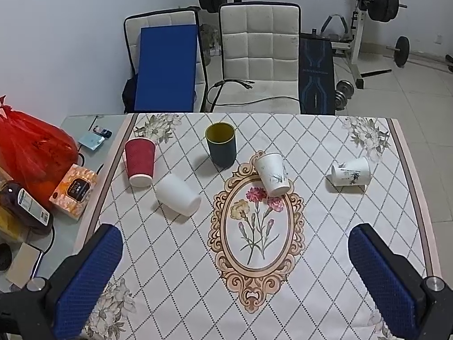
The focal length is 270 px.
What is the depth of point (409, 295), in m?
0.064
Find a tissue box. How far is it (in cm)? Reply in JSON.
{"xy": [72, 194], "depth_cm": 65.2}
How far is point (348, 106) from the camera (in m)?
1.966
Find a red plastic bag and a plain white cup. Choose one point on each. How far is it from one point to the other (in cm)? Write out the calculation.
Red plastic bag: pixel (37, 152), depth ≈ 64.1 cm
Plain white cup: pixel (174, 192), depth ≈ 62.9 cm
Offset in the image plane ≈ 43.5 cm
Depth offset = 64.1 - 62.9 = 1.2 cm
Straight-line distance = sqrt(offset in the image plane^2 + depth offset^2) = sqrt(43.5^2 + 1.2^2) = 43.5 cm
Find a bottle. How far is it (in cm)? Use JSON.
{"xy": [14, 198], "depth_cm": 51.2}
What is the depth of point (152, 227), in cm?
64.1
